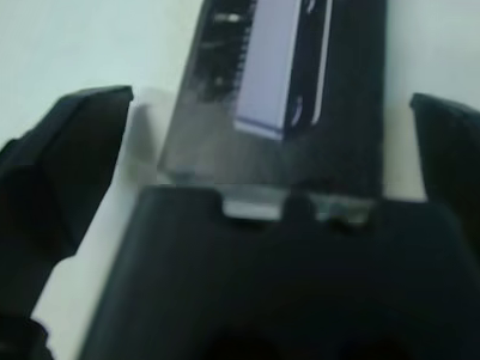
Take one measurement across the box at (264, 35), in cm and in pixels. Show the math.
True span ≈ 5.5 cm
Opposite edges: (196, 31), (383, 43)
Span in the image = √((383 − 196)² + (43 − 31)²) = 187 px
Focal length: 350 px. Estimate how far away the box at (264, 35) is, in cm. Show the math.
Distance = focal length × true span / span in the image = 350 × 5.5 / 187 = 10.3 cm
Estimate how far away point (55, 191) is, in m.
0.074
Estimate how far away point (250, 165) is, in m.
0.088
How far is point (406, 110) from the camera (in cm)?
12.3
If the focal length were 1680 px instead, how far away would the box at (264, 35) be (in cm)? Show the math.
Distance = focal length × true span / span in the image = 1680 × 5.5 / 187 = 49.4 cm
